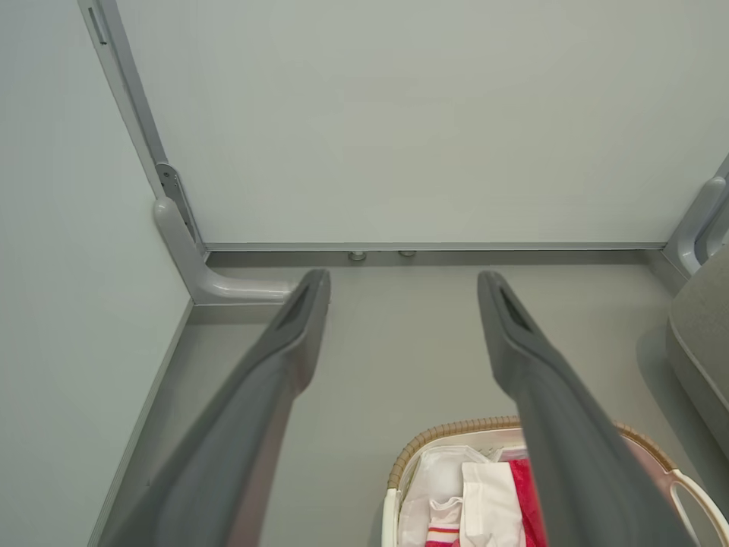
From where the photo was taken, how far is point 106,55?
1.239ft

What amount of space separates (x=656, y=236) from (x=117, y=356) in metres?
0.928

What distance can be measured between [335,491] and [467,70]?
1.911ft

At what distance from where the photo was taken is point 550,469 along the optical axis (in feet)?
0.201

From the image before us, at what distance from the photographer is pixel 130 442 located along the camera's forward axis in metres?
0.432

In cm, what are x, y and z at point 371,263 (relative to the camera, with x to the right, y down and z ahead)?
(1.8, -2.3, 77.4)

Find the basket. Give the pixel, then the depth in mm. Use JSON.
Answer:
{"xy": [437, 434], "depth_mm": 372}

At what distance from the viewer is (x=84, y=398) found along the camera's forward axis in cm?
36.2

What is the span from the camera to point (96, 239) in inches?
14.84

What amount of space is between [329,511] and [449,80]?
0.582 metres

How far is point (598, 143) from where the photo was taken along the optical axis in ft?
1.851

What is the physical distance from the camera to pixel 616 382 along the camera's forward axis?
57.3cm

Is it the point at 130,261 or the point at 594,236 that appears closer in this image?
the point at 130,261

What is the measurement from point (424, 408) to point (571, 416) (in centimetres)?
52.0

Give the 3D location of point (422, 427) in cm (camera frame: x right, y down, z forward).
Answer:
(8.5, 21.9, 52.9)

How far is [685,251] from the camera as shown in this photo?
2.257 ft

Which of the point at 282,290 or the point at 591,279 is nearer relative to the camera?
the point at 282,290

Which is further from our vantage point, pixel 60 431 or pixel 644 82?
pixel 644 82
